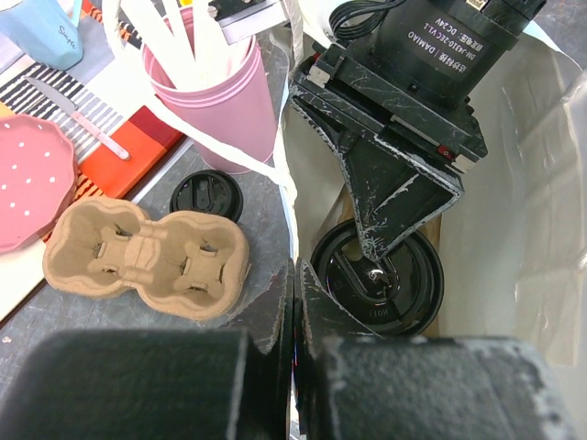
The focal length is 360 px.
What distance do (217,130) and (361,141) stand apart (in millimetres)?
215

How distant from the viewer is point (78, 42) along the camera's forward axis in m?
0.51

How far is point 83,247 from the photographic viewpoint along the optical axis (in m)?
0.40

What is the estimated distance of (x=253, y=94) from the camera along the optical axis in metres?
0.35

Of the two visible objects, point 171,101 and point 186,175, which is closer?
point 171,101

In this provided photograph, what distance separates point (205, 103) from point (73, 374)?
1.051ft

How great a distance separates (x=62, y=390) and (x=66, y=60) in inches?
24.51

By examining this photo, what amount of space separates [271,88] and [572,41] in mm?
409

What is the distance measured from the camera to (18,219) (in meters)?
0.44

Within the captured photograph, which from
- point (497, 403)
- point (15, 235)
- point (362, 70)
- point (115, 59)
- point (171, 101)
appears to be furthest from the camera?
point (115, 59)

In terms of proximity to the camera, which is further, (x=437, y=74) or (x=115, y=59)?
(x=115, y=59)

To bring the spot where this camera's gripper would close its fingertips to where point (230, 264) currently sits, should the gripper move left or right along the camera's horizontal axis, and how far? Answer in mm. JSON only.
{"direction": "left", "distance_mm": 67}

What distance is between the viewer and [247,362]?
0.04 m

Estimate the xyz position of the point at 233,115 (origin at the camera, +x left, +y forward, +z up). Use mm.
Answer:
(64, 347, 103)

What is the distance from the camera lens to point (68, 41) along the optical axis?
19.51 inches

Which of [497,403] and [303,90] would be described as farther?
[303,90]

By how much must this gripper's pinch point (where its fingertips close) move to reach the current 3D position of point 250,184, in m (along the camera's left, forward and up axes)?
(0.058, 0.294, 0.064)

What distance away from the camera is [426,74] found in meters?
0.16

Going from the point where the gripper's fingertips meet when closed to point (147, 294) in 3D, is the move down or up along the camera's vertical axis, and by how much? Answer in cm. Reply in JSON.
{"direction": "down", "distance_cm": 5.3}

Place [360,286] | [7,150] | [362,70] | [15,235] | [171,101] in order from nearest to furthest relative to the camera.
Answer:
[362,70], [360,286], [171,101], [15,235], [7,150]

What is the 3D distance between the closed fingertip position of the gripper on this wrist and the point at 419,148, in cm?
8.8

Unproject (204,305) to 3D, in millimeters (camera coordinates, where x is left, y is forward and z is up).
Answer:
(92, 349, -82)

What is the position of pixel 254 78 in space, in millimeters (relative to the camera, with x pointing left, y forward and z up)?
(42, 336, 134)

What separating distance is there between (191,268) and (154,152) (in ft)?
0.55

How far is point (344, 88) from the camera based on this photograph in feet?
0.56

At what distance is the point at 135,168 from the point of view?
456 mm

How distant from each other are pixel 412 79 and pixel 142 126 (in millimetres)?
415
